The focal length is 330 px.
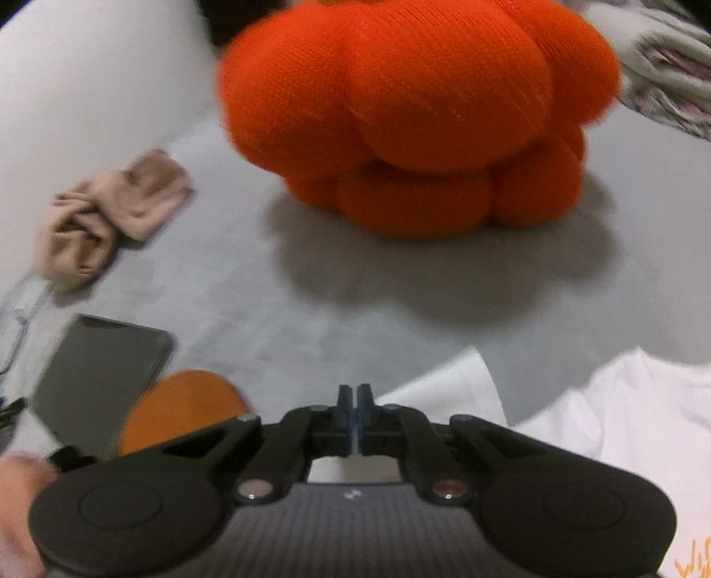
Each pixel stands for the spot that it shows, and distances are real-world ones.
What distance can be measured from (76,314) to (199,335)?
0.280 meters

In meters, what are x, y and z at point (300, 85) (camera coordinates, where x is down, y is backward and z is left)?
(-0.125, -0.151, 0.029)

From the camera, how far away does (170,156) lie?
0.696 meters

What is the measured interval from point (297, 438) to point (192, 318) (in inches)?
9.85

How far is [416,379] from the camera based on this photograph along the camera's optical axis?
0.209m

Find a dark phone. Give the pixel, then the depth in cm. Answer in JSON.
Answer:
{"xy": [97, 374], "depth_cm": 27.0}

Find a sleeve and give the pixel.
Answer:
(449, 387)

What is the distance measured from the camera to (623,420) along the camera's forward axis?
5.85 inches

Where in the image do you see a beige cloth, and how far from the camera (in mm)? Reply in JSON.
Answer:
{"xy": [111, 214], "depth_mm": 386}

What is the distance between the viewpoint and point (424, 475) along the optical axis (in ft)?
0.210

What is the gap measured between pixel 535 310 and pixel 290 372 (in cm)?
18.5

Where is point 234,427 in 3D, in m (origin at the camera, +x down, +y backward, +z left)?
(0.033, -0.086, 0.033)

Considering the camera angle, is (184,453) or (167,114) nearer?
(184,453)

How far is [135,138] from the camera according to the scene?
107.7 centimetres

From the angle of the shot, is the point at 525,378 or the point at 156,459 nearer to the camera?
the point at 156,459

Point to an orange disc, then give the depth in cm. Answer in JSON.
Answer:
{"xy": [182, 405], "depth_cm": 22.5}

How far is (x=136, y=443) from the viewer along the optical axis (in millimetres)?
208

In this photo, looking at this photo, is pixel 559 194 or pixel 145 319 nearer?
pixel 559 194

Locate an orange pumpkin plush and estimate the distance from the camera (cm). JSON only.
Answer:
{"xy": [413, 116], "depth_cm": 14.6}

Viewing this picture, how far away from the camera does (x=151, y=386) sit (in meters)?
0.247

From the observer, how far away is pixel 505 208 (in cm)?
25.0

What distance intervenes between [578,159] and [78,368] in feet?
1.925
